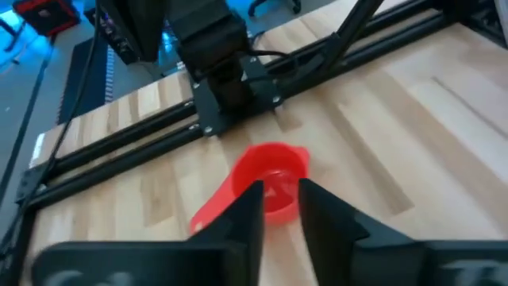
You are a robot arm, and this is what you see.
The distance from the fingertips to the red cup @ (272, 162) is 19.9 cm.
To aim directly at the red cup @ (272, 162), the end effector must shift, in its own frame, down.
